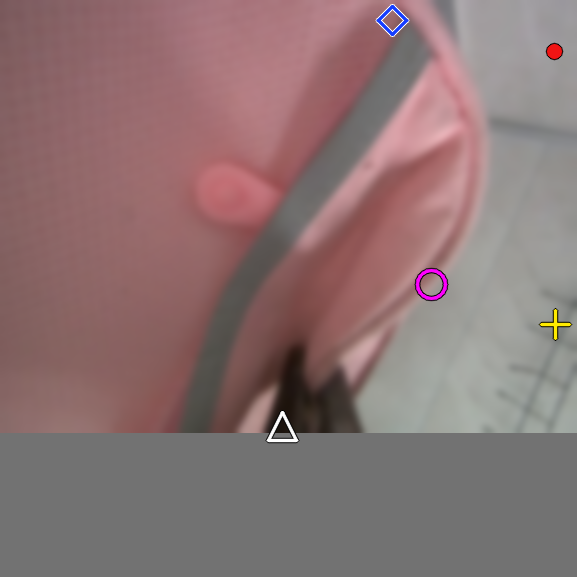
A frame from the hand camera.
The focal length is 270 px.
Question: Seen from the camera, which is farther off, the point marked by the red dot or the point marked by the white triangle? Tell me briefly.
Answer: Looks like the point marked by the red dot.

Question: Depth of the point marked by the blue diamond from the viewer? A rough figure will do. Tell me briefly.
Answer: Looks like 2 inches.

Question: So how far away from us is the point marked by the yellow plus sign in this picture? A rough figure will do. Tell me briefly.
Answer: It's roughly 21 inches from the lens.

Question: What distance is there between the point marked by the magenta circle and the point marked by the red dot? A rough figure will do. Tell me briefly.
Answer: I get 23 inches.

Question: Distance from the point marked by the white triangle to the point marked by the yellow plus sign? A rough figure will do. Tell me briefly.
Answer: Looks like 30 inches.

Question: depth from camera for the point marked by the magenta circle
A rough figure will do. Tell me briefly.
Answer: That's 3 inches.

